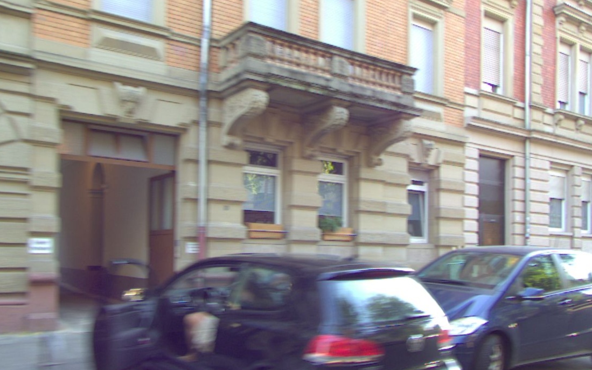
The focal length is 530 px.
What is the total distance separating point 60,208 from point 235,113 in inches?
405

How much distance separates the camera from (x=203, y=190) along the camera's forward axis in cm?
979

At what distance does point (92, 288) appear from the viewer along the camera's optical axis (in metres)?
13.8

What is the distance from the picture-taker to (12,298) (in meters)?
7.69

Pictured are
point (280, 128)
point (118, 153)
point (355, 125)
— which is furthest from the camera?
point (355, 125)

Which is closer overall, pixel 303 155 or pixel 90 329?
pixel 90 329

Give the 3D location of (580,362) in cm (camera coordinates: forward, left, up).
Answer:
(771, -391, -238)

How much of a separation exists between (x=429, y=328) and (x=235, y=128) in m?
6.58

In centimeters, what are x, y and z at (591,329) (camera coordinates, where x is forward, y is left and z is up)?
(751, -392, -188)

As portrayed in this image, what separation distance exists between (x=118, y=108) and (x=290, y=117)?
3624 mm

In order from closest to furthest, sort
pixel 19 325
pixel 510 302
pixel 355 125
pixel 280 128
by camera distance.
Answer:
pixel 510 302 → pixel 19 325 → pixel 280 128 → pixel 355 125

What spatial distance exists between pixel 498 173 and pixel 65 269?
534 inches

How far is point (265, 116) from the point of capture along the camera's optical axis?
10.8m

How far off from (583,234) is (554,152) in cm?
310

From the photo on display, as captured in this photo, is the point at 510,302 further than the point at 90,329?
No

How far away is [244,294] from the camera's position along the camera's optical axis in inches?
193

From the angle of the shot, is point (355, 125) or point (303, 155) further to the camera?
point (355, 125)

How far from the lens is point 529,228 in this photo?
1658cm

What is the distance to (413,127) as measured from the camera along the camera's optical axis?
44.6 feet

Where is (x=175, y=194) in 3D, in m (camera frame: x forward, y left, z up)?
(9.83, 2.28, -0.17)

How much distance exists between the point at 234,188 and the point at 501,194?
945cm

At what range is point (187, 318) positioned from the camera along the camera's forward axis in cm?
505

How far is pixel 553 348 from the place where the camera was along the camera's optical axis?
6978 millimetres
